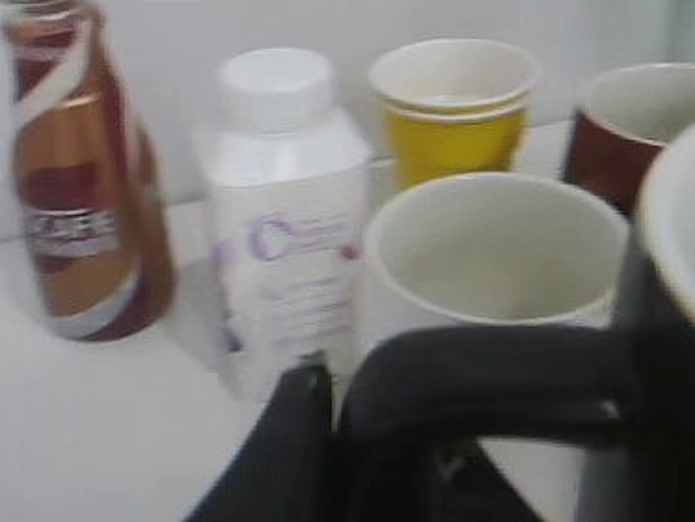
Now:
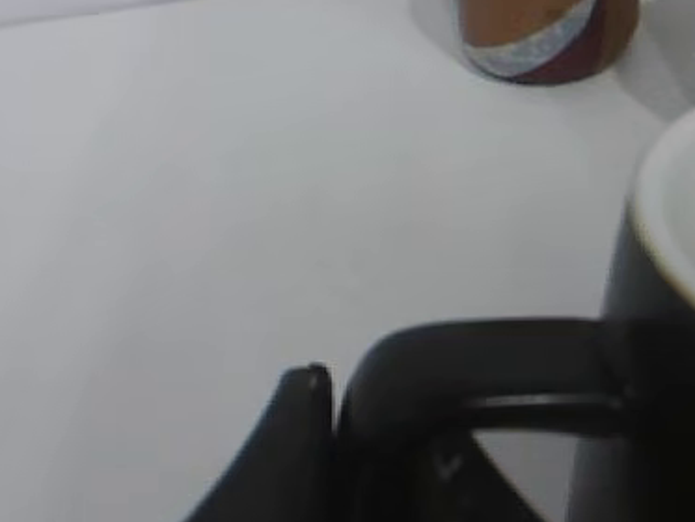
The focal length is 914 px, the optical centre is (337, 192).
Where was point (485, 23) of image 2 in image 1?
[58, 300]
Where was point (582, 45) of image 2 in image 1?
[132, 310]
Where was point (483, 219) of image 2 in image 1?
[61, 454]
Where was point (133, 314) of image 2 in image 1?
out of view
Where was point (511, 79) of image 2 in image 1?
[83, 338]
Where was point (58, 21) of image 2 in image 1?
out of view
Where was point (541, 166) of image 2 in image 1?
[106, 405]
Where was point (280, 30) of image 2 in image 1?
out of view
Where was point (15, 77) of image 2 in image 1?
out of view
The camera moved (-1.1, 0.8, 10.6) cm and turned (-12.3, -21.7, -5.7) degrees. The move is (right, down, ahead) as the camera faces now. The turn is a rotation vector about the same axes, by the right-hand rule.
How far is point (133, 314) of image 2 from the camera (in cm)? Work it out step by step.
In image 1: out of view, so can't triangulate
Depth by eye ≈ 23.8 cm
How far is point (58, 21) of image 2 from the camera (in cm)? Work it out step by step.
In image 1: out of view, so can't triangulate
Depth by eye ≈ 38.7 cm
